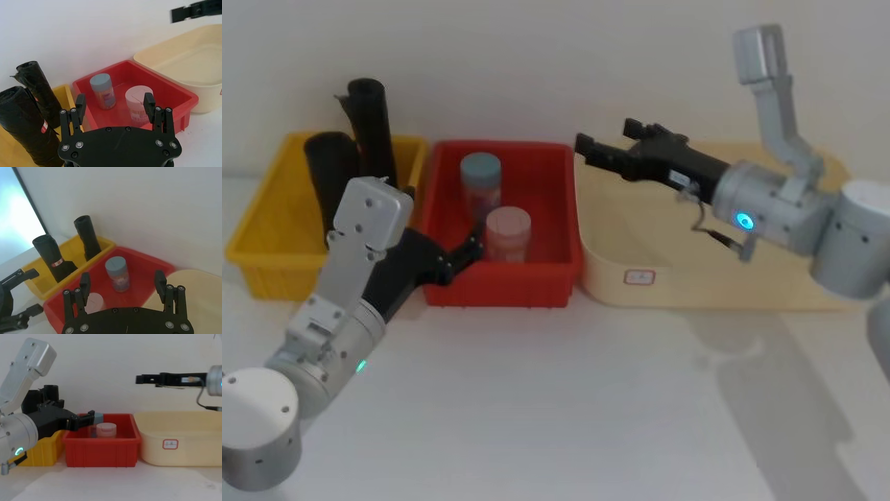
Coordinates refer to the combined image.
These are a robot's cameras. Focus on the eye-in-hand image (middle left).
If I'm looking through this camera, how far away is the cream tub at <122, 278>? ~35.6cm.
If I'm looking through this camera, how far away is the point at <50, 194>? ~60.8cm.
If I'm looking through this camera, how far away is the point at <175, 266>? ~32.9cm.
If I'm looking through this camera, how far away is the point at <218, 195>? ~20.1cm.
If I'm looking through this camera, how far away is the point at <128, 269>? ~42.7cm.
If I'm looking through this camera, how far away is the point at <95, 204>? ~42.8cm.
